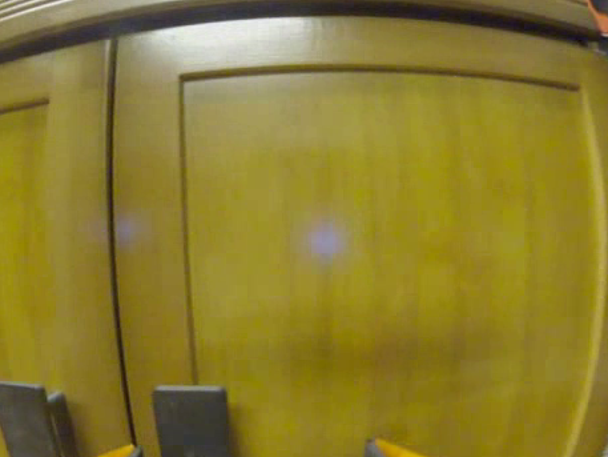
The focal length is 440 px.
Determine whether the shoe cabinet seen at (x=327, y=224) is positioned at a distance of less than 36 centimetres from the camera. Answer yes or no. Yes
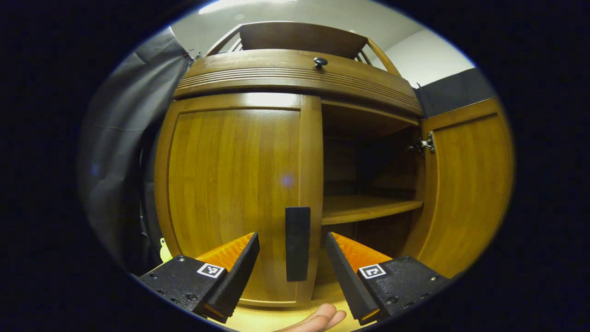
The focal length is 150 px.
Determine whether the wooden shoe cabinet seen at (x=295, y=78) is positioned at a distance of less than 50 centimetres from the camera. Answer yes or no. Yes
